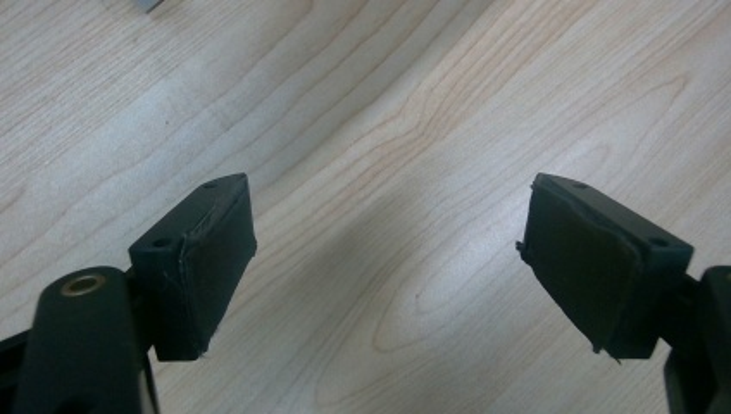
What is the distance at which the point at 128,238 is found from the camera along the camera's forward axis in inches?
5.29

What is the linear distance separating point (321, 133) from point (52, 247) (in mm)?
104

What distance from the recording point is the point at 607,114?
15.5 cm

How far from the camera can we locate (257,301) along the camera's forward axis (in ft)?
0.451

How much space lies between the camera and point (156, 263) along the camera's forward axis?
2.66 inches

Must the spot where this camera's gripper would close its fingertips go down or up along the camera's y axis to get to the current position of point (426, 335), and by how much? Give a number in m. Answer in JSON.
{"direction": "down", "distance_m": 0.043}

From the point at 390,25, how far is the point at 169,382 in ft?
0.519

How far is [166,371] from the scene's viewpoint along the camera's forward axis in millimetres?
133

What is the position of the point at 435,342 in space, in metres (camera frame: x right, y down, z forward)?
(0.028, 0.052, 0.143)

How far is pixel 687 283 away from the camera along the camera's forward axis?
0.222 feet

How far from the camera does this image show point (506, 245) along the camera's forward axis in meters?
0.148

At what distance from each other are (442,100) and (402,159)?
29 mm

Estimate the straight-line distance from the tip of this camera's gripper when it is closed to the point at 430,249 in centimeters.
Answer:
3.7

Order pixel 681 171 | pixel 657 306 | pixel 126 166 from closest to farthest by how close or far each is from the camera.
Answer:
pixel 657 306 → pixel 126 166 → pixel 681 171

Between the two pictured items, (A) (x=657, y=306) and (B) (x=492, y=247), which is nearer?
(A) (x=657, y=306)

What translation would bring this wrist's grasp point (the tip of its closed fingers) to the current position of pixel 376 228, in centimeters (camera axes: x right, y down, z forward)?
(-0.6, 0.2, 3.1)

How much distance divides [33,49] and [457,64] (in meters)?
0.159

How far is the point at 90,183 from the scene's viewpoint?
13.4 centimetres

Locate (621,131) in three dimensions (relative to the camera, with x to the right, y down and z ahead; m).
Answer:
(0.108, -0.031, 0.155)

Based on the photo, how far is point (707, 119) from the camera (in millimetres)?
159

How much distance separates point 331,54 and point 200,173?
68 mm

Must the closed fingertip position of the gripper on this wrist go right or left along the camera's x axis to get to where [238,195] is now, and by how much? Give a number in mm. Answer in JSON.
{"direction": "left", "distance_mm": 42}

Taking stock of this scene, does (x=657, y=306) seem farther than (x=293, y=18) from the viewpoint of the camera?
No

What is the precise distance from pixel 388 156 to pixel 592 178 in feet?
0.279

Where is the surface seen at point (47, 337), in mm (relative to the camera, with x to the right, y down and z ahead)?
(-48, 20, 56)

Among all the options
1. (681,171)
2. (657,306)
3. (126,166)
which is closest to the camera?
(657,306)

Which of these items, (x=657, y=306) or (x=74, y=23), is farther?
(x=74, y=23)
